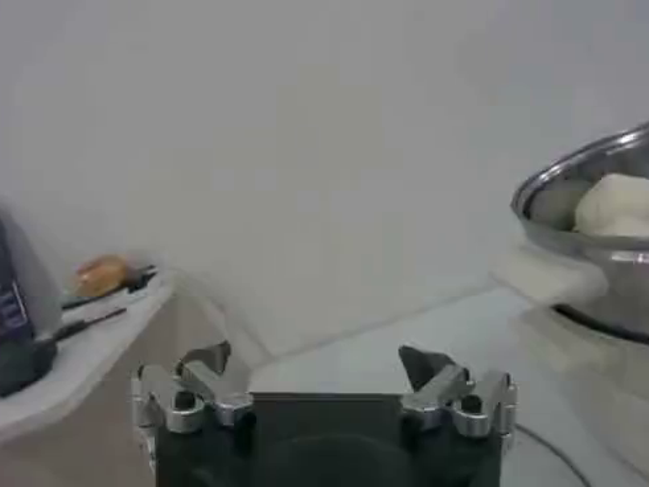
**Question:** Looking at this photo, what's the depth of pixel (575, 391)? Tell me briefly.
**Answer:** Pixel (575, 391) has a depth from the camera of 15.8 in.

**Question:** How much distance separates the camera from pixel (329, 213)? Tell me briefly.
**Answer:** From where the picture was taken, pixel (329, 213) is about 27.4 in away.

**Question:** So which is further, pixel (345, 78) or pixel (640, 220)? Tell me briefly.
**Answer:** Between pixel (345, 78) and pixel (640, 220), the object deeper in the scene is pixel (345, 78).

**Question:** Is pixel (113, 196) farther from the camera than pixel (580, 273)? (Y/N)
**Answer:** Y

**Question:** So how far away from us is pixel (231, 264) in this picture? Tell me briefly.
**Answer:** Measured from the camera, pixel (231, 264) is 28.4 in away.

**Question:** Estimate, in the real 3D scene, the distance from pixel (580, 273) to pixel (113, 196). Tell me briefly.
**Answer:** A straight line from pixel (580, 273) to pixel (113, 196) would be 26.2 in long.

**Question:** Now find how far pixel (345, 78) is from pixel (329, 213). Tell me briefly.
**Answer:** Going straight from pixel (329, 213) to pixel (345, 78) covers 8.0 in.

